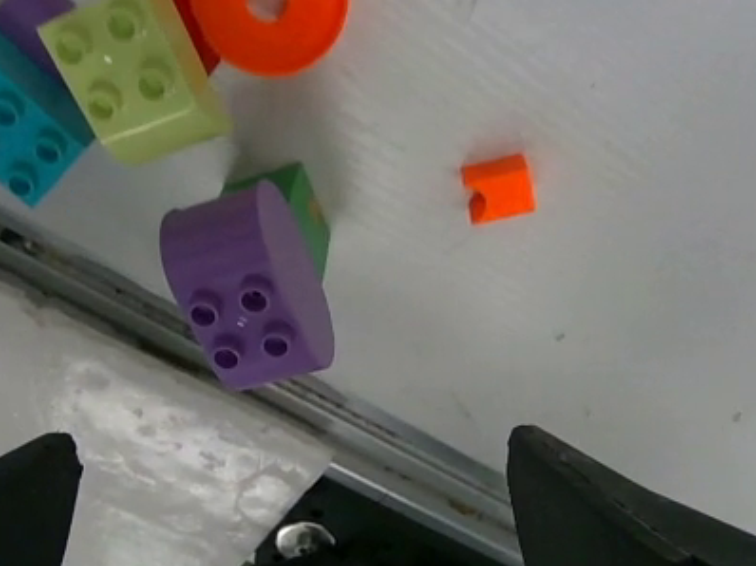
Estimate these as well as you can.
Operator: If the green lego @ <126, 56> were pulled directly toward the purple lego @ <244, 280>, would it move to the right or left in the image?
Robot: Right
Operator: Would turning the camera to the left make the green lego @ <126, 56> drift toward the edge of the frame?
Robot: No
